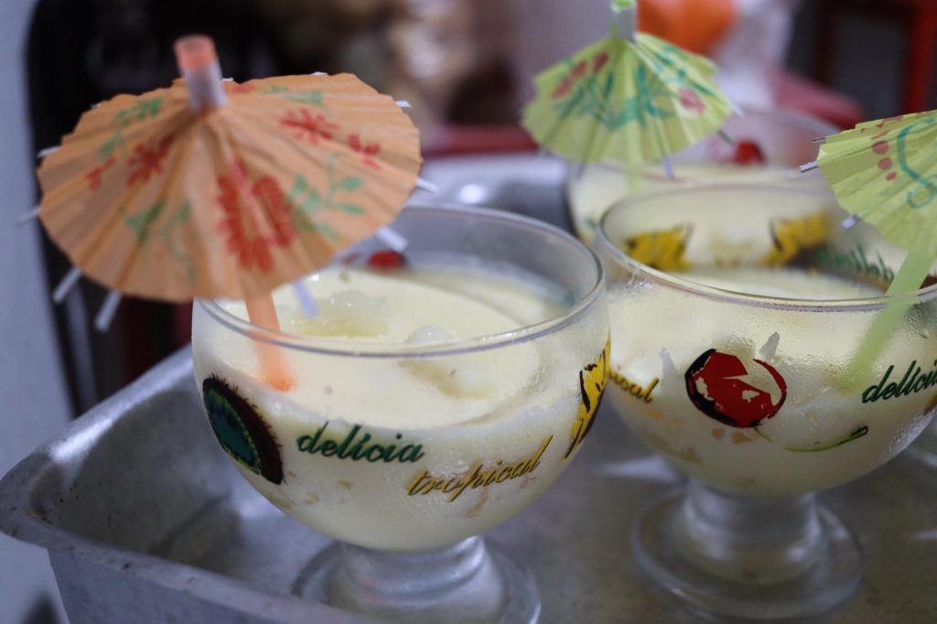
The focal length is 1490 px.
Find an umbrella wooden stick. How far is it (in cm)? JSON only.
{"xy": [213, 96], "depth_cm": 32.4}
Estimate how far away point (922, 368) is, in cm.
36.7
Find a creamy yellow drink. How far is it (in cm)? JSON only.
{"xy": [406, 401], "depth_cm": 34.5}
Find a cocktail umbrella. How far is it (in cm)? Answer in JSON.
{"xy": [227, 182], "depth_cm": 31.7}
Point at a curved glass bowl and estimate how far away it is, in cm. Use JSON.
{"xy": [703, 165], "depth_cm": 54.0}
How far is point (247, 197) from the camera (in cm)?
31.6
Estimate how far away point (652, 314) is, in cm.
38.8
